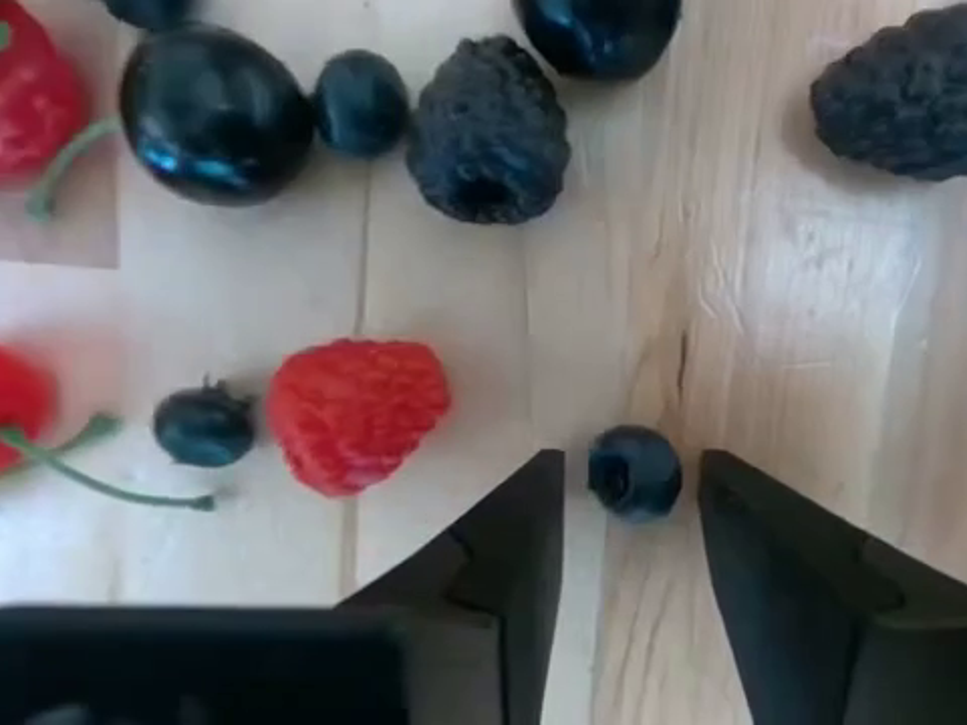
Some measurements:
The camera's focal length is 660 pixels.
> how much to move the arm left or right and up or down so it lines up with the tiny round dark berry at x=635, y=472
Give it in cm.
left: 0.1 centimeters, then up: 0.6 centimeters
